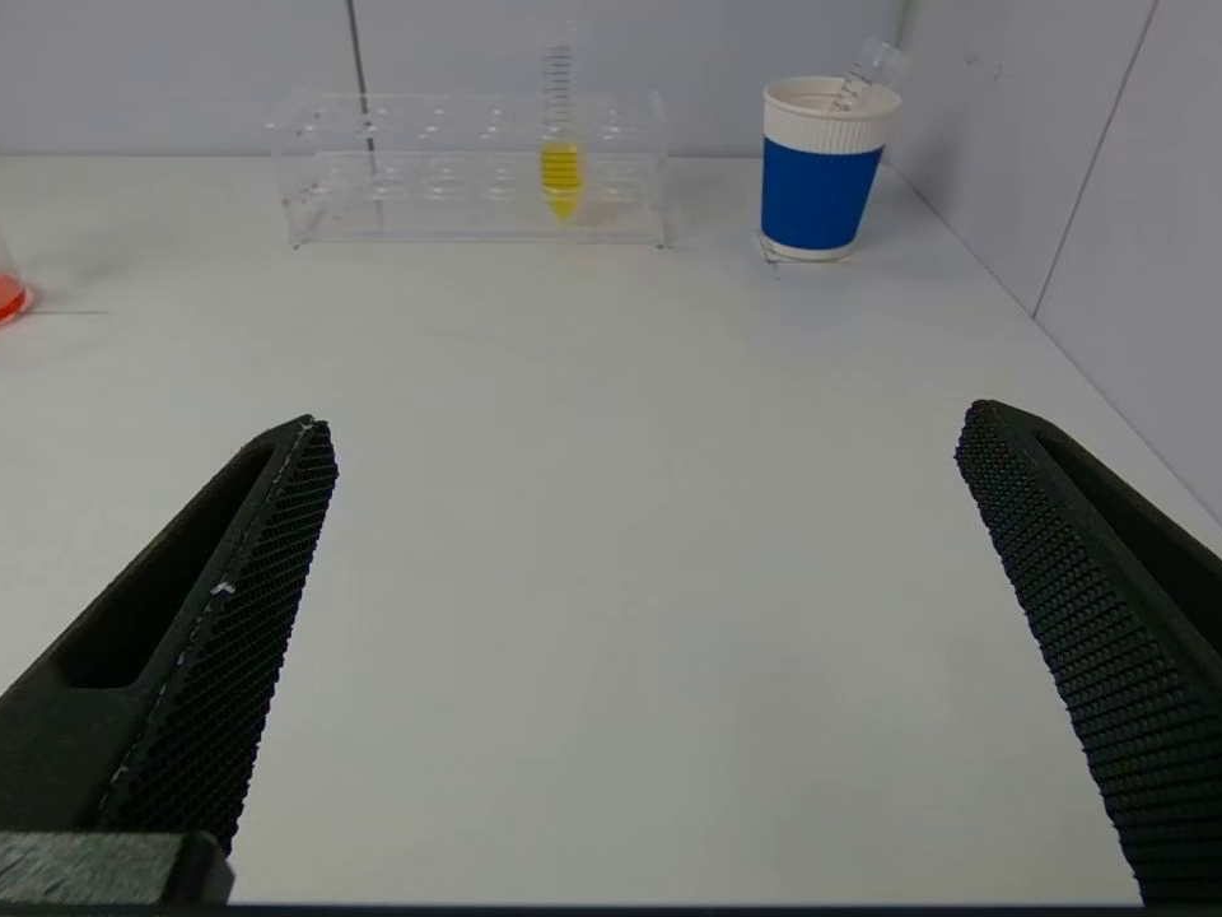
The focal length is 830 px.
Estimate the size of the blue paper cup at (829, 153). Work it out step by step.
True size ≈ 11.1 cm
Opposite edges: (824, 259), (834, 76)
Apparent size = √((834 - 824)² + (259 - 76)²) = 183 px
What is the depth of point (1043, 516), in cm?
10.2
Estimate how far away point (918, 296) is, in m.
0.473
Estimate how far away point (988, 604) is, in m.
0.291
